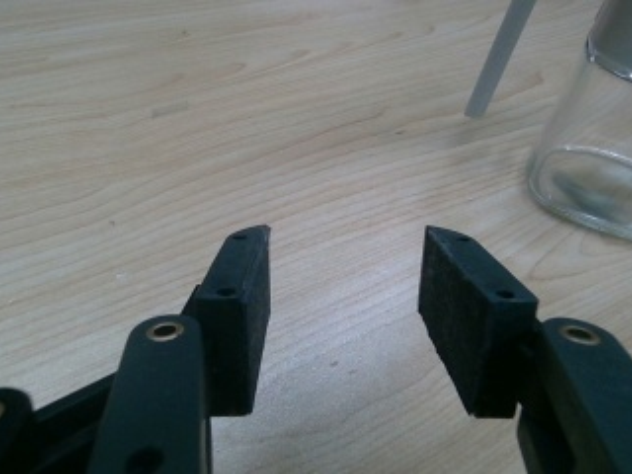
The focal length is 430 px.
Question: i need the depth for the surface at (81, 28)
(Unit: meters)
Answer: 0.309 m.

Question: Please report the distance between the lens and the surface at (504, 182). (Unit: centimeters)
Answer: 21.1 cm.

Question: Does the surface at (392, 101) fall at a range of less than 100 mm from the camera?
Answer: No.

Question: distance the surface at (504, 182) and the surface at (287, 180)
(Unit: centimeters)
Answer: 10.7 cm.

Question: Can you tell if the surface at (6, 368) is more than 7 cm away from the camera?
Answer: Yes.

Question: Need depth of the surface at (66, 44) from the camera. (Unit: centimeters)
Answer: 28.9 cm.

